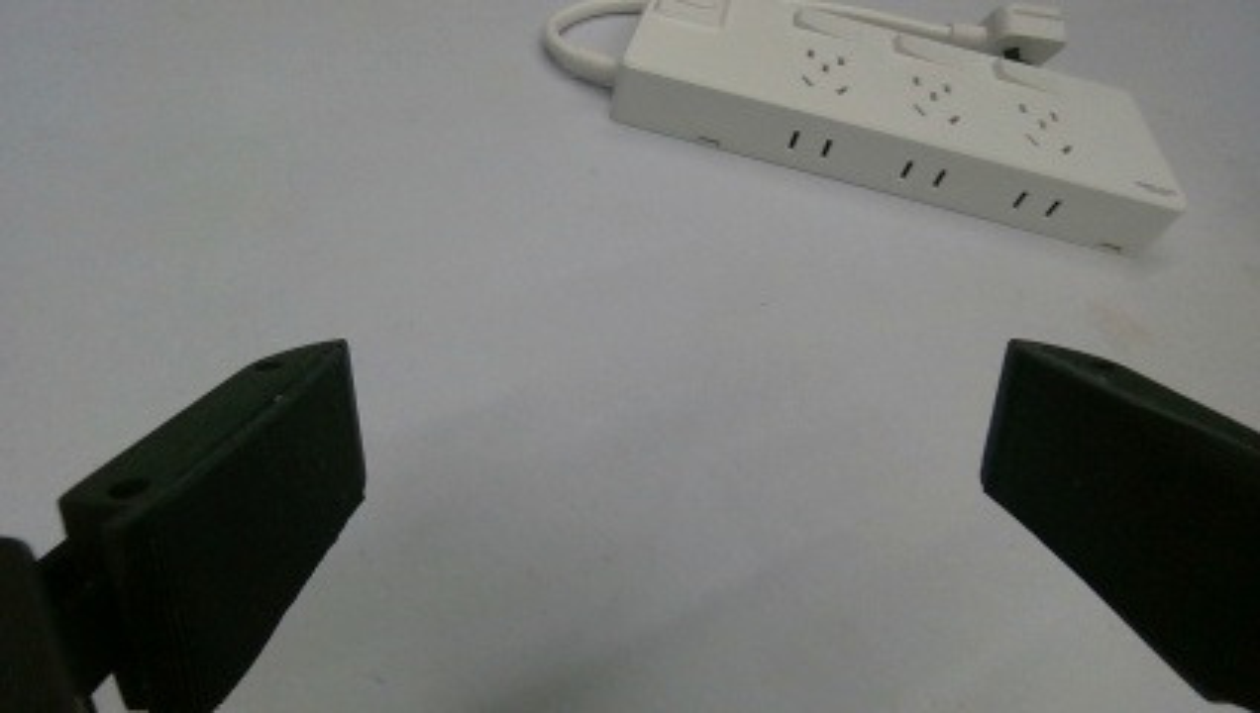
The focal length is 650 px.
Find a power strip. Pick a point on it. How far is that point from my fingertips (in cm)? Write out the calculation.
Where the fingertips would meet: pixel (688, 393), depth ≈ 11.2 cm
Power strip: pixel (777, 81), depth ≈ 24.1 cm
Ahead = object depth - fingertip depth = 24.1 - 11.2 = 12.9 cm
Right of the fingertips ≈ 4.6 cm
Down from the fingertips ≈ -11.0 cm
Straight-line distance = √(ahead² + right² + down²) = √(12.9² + 4.6² + (-11.0)²) = 17.6 cm
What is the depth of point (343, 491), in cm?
8.6
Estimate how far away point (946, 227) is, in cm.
23.8
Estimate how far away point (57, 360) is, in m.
0.161
